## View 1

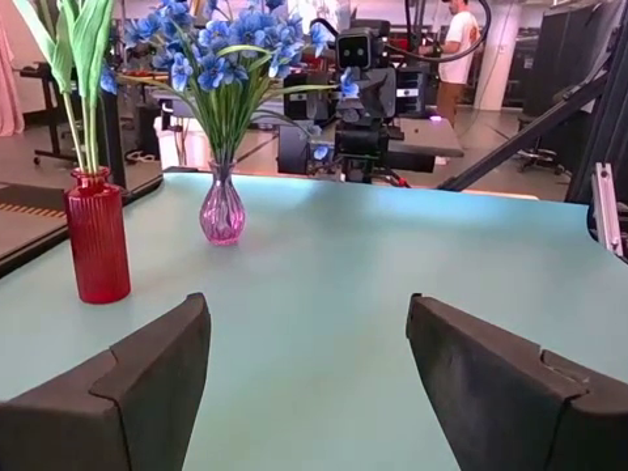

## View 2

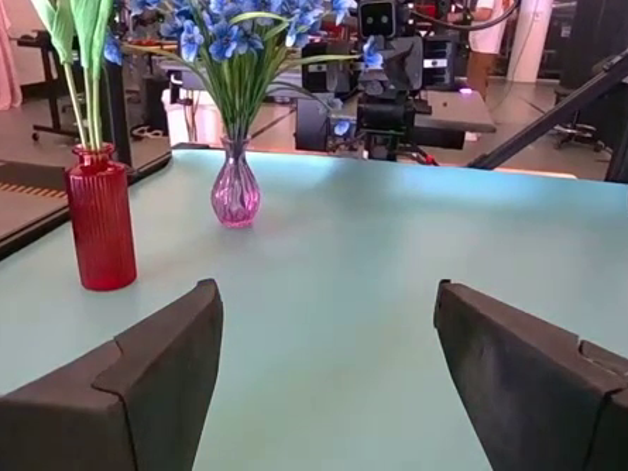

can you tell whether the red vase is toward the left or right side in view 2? left
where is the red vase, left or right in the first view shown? left
